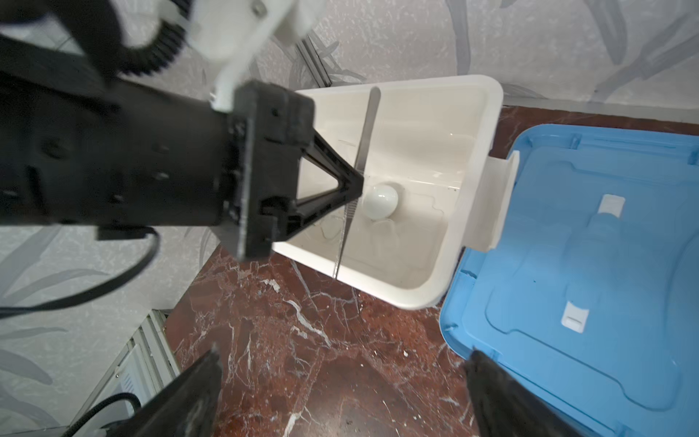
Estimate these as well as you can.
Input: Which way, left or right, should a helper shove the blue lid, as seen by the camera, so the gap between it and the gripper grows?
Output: right
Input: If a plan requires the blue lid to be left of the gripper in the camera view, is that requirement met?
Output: no
